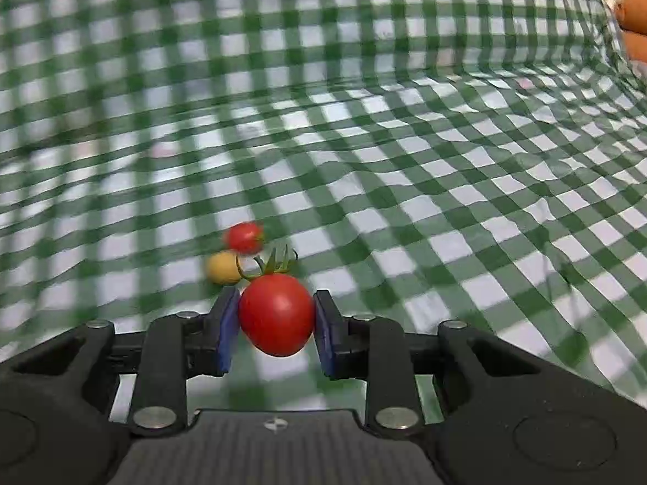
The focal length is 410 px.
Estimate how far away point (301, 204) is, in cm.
42.3
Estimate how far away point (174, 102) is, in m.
0.587
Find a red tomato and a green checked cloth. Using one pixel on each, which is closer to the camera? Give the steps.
Red tomato: pixel (277, 311), depth ≈ 12.8 cm
Green checked cloth: pixel (368, 55), depth ≈ 62.8 cm
Compare the depths: 12.8 < 62.8
Closer to the camera: red tomato
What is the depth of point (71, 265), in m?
0.379
